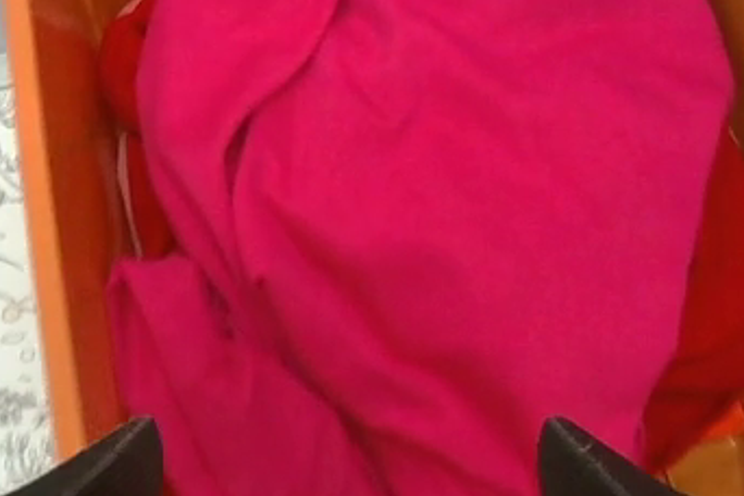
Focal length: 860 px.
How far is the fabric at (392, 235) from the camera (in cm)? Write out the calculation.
True span ≈ 18.5 cm
Opposite edges: (156, 183), (681, 299)
Span in pixels = sqrt((681 - 156)^2 + (299 - 183)^2) = 538 px
Distance from the camera = focal length * true span / span in pixels = 860 * 18.5 / 538 = 29.6 cm
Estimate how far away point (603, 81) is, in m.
0.300
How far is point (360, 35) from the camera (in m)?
0.308
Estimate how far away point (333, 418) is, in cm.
30.1
